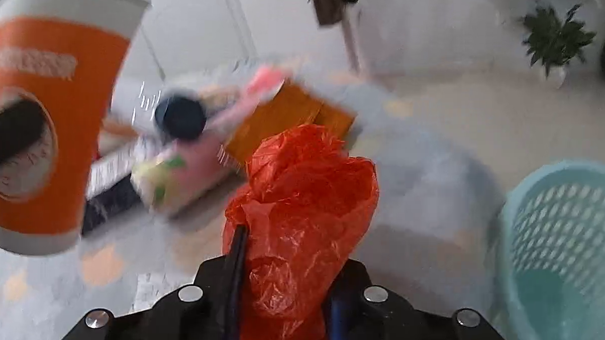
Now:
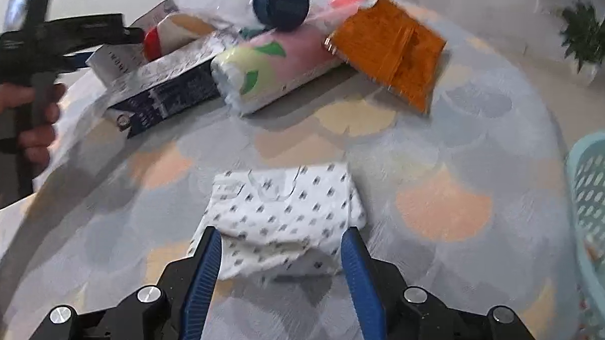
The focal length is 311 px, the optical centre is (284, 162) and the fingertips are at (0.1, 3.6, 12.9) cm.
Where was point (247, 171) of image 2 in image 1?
[163, 274]
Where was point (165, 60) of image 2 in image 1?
[102, 164]
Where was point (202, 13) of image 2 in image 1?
[127, 119]
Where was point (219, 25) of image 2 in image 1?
[140, 132]
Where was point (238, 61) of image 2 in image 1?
[149, 175]
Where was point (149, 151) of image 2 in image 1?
[95, 251]
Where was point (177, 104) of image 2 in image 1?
[114, 206]
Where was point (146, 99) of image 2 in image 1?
[88, 203]
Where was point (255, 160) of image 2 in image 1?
[171, 262]
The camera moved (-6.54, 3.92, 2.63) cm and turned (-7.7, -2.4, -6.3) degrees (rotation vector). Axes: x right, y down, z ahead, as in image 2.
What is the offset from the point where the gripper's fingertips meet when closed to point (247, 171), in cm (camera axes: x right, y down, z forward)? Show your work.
Same point in image 1: (163, 274)
Lens distortion: too large to triangulate
Estimated depth: about 18.7 cm
Right of the camera = (x - centre x) * depth / focal length = (247 - 284) * 18.7 / 311 = -2.2 cm
Down from the camera = (y - centre y) * depth / focal length = (171 - 162) * 18.7 / 311 = 0.5 cm
From the fingertips = (right, down, depth) - fingertips = (-2.2, 0.5, 18.7) - (0.1, 3.6, 12.9) = (-2.3, -3.1, 5.8) cm
Would the fingertips close on that exact spot? no
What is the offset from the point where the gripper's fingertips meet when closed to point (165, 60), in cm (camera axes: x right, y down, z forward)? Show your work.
Same point in image 1: (102, 164)
Lens distortion: too large to triangulate
Estimated depth: about 26.4 cm
Right of the camera: about -11.1 cm
Down from the camera: about -9.5 cm
From the fingertips = (right, down, depth) - fingertips = (-11.1, -9.5, 26.4) - (0.1, 3.6, 12.9) = (-11.2, -13.1, 13.5) cm
Would the fingertips close on that exact spot? no
